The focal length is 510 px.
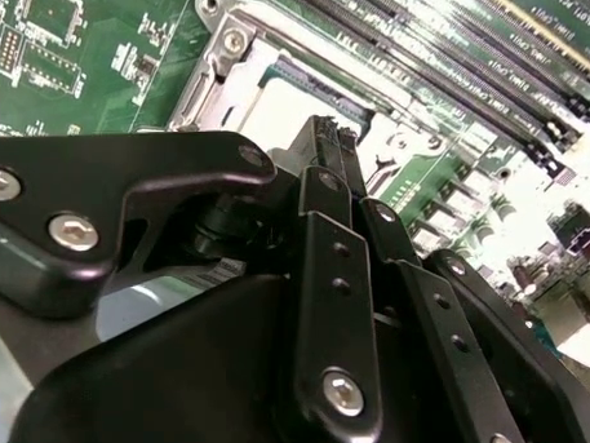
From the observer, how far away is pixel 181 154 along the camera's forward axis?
105 millimetres

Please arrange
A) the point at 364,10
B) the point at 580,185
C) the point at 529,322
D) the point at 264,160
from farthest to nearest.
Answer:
the point at 529,322 → the point at 580,185 → the point at 364,10 → the point at 264,160

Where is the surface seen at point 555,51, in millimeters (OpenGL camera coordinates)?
(89, 58, -178)

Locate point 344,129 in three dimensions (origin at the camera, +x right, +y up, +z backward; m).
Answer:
(0.016, 0.029, -0.167)

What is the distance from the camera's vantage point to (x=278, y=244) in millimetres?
115

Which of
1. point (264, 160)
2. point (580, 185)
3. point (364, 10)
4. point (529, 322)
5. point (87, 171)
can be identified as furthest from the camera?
point (529, 322)

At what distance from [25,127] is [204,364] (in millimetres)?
168

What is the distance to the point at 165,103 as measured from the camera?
0.632 ft

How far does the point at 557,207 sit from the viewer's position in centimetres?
21.3

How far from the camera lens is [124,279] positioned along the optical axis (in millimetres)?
100

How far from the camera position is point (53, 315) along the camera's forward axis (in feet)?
0.24

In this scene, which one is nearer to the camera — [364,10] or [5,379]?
[5,379]

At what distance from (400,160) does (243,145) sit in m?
0.09

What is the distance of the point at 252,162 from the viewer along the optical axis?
4.65 inches

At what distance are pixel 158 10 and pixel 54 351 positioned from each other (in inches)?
5.48

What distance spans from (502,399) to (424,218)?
0.442 ft

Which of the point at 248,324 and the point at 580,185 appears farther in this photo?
the point at 580,185

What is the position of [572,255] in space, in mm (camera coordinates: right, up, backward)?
(122, -15, -225)

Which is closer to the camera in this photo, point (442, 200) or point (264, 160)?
point (264, 160)

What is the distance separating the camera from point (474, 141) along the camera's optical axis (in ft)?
0.65

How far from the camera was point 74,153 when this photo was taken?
8.8cm

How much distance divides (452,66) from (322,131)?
57mm

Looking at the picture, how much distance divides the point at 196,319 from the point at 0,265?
0.03 m
